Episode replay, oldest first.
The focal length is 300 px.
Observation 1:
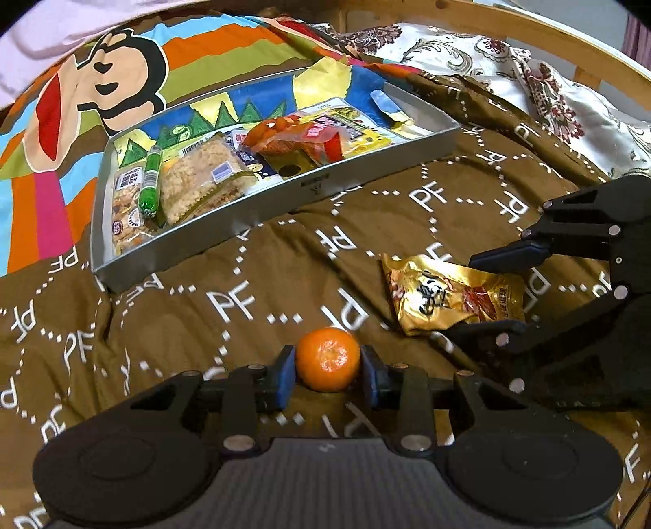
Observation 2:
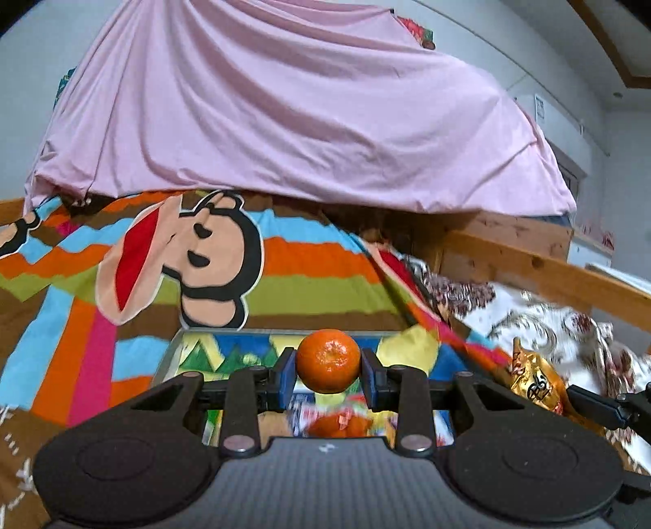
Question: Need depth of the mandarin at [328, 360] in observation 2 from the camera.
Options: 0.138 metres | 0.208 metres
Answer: 0.138 metres

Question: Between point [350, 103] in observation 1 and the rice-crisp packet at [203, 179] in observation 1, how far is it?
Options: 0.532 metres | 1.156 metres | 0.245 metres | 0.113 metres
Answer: 0.245 metres

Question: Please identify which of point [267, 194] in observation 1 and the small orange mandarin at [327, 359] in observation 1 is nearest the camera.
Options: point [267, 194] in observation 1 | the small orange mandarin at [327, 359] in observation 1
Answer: the small orange mandarin at [327, 359] in observation 1

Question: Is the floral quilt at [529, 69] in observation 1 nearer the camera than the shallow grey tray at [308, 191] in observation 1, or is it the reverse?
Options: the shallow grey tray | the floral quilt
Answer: the shallow grey tray

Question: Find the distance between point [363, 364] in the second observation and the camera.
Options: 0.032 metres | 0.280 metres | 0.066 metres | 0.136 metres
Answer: 0.136 metres

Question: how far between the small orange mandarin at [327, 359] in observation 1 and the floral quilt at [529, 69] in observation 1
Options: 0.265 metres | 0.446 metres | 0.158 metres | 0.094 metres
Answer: 0.446 metres

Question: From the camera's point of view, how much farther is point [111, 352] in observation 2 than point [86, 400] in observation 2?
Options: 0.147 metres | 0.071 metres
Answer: 0.071 metres

